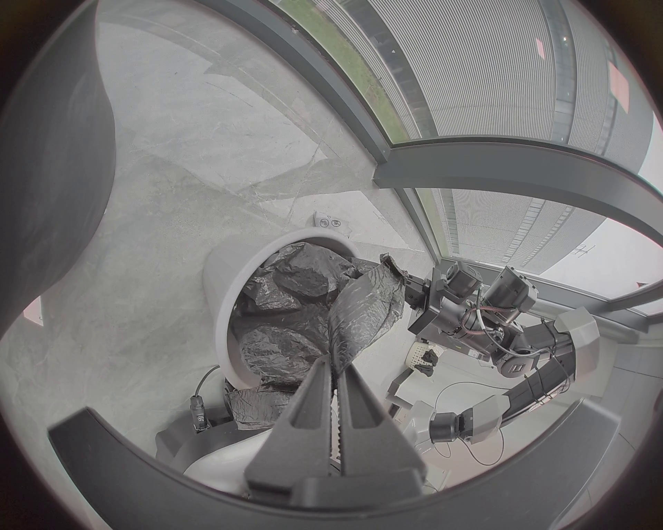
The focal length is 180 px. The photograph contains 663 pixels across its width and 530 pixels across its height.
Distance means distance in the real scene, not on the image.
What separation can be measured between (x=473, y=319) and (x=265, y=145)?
18.66 inches

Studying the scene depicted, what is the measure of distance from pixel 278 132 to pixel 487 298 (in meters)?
0.485

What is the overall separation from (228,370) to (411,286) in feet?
0.758

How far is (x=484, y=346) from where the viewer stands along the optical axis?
7.37 inches

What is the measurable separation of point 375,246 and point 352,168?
319 millimetres

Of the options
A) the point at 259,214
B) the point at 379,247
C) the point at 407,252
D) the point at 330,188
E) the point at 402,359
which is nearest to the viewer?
the point at 259,214

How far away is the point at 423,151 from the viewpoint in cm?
48.0

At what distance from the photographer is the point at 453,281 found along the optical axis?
0.631ft

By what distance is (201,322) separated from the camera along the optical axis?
1.032 feet

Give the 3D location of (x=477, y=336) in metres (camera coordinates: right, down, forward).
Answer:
(0.195, 0.092, 0.189)

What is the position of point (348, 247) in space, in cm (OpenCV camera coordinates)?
(2.0, -2.3, 20.7)

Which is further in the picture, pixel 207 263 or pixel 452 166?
pixel 452 166

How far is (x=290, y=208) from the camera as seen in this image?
0.406 m

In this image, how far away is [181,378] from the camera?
29.1cm

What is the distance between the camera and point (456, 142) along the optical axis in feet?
1.334

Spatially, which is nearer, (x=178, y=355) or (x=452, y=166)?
(x=178, y=355)

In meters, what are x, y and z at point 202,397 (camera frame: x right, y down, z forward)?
(-0.323, 0.328, 0.329)

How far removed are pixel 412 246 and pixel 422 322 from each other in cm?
91.9

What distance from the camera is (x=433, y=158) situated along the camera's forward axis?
0.457m

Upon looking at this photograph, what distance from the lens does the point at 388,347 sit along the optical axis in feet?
3.974

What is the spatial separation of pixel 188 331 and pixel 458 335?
47.6cm

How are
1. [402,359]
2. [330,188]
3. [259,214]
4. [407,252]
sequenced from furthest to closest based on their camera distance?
[402,359] > [407,252] > [330,188] > [259,214]

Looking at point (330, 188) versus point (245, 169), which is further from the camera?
point (330, 188)
